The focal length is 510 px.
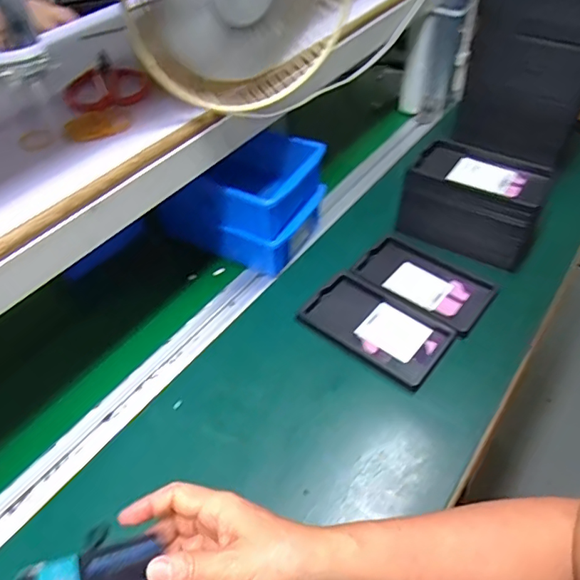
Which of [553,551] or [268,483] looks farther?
[268,483]

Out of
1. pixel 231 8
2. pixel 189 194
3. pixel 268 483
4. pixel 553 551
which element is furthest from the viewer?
pixel 189 194

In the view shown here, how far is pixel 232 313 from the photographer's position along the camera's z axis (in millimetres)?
621

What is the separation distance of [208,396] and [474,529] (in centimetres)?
28.4

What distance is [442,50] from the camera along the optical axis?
82.0cm

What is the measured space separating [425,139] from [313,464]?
0.446 meters

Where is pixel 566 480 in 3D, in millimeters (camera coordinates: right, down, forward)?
(705, 485, 1293)

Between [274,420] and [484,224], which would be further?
[484,224]

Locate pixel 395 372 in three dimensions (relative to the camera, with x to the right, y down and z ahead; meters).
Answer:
(0.111, 0.087, 0.536)

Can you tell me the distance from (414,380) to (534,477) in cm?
101.8

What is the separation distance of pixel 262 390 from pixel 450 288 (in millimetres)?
261

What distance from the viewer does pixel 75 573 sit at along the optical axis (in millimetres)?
314

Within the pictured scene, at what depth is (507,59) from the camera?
72.7 cm

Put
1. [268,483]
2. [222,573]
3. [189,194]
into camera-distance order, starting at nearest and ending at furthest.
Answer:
[222,573] → [268,483] → [189,194]

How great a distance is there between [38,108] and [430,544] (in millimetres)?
549

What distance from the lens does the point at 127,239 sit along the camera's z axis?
26.07 inches

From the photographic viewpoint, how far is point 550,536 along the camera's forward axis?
0.363m

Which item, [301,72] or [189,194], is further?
[189,194]

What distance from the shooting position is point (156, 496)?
1.227 ft

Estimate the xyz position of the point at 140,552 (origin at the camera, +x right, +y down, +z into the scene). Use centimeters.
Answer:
(-10.3, 18.0, 34.9)

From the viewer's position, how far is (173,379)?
22.02 inches

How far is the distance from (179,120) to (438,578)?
0.430 m

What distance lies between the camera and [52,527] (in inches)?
18.24
